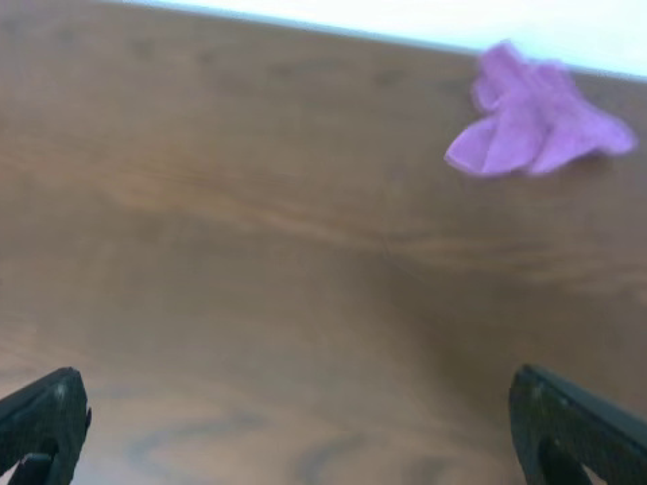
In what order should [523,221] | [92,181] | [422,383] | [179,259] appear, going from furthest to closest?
1. [523,221]
2. [92,181]
3. [179,259]
4. [422,383]

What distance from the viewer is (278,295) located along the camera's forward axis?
42.2cm

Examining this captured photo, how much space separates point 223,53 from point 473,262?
42.1 centimetres

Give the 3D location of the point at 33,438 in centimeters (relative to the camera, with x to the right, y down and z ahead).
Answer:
(-5.1, 3.5, 7.3)

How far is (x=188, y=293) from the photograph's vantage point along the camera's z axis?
413 mm

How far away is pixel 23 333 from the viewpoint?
37.7 centimetres

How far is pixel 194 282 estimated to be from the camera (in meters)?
0.420

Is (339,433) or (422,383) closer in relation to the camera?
(339,433)

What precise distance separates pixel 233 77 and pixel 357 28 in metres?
0.202

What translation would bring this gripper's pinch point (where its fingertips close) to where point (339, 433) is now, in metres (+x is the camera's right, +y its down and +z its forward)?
(0.020, 0.125, 0.273)

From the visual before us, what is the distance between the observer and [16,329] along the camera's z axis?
1.240ft

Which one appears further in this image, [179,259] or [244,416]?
[179,259]

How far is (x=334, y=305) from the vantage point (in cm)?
42.3

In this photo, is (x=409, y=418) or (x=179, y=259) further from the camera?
(x=179, y=259)

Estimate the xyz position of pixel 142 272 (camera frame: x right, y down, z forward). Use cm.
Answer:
(-17.9, 3.0, 41.8)

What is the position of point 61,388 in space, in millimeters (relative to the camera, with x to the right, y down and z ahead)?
(-52, 29, 83)

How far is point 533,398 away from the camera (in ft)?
0.296

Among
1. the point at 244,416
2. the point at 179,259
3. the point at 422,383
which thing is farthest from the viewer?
the point at 179,259

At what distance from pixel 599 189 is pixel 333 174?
310mm

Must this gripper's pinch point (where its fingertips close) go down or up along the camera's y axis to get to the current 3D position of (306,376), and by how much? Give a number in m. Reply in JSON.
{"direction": "down", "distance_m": 0.084}

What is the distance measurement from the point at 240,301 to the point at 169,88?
306mm

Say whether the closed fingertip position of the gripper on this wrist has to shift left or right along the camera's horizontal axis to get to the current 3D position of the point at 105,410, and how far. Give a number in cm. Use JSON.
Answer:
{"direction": "left", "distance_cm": 17.6}

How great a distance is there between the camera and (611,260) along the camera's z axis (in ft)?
1.575

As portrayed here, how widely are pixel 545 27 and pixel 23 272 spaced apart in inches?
26.87

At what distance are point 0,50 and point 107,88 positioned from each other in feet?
0.556

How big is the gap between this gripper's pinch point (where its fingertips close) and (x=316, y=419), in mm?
300

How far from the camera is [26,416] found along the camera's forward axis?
2.81 inches
